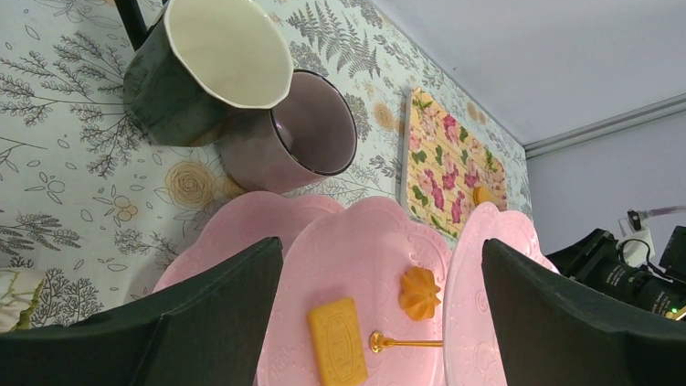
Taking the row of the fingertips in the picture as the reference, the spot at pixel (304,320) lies below it.
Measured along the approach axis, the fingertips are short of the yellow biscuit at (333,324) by 1.4 cm.
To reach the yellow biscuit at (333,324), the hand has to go left.
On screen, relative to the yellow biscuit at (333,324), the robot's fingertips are higher.
